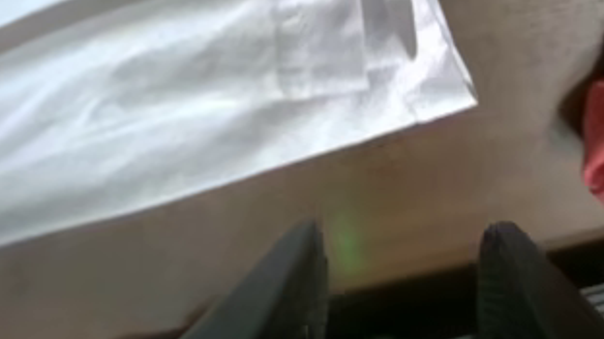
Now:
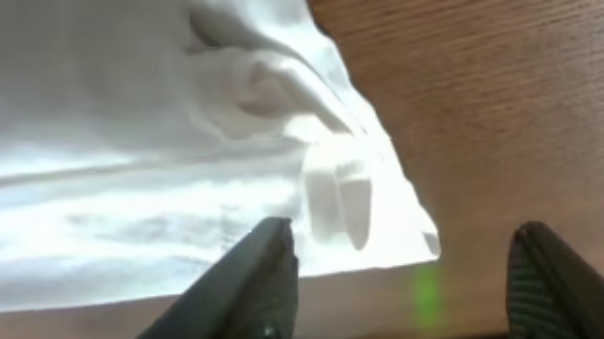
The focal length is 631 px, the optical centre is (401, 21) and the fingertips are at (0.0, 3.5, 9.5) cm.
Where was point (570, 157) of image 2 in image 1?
[494, 86]
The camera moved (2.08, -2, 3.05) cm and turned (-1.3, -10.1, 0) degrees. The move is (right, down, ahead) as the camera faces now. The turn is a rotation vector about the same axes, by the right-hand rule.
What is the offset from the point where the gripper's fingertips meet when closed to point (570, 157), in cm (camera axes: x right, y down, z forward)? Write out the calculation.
In image 1: (494, 86)
Lens distortion: small
With the camera's turn undone = (494, 86) rotated by (1.3, 10.1, 0) degrees = (612, 74)
Parallax in y = 74 − 157 = -83 px
Pixels from centre = 74 − 21 = 53 px
Depth = (focal length × move down − pixels from centre × move ahead) / parallax = (631 × (-2) − 53 × 3.05) / (-83) = (-1262 − 161.65) / (-83) = -1423.65 / (-83) = 17.2 cm
Right of the camera = (x − centre x) × depth / focal length = (570 − 401) × 17.2 / 631 = 4.6 cm
Down from the camera = (y − centre y) × depth / focal length = (157 − 21) × 17.2 / 631 = 3.7 cm
Offset = (right, down, depth) − fingertips = (4.6, 3.7, 17.2) − (0.0, 3.5, 9.5) = (4.6, 0.2, 7.7) cm
Between the fingers? no
